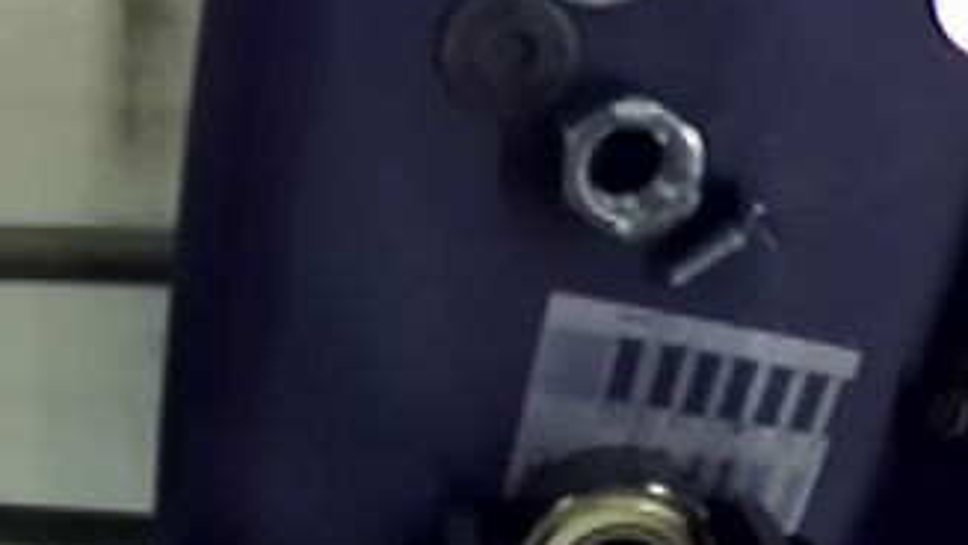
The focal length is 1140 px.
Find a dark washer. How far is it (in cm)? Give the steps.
Location: (507, 42)
Endpoints: (439, 53), (575, 53)
Apparent size = 575 − 439 = 136 px
Physical size ≈ 1.8 cm
Distance = focal length × physical size / apparent size = 1140 × 1.8 / 136 = 15.1 cm
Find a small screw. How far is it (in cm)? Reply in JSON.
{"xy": [714, 244], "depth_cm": 15.1}
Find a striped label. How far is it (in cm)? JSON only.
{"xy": [685, 401], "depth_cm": 16.9}
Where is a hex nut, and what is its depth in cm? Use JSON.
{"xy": [632, 164], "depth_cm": 14.5}
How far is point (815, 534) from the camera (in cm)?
18.1
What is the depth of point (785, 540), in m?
0.161
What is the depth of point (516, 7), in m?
0.139
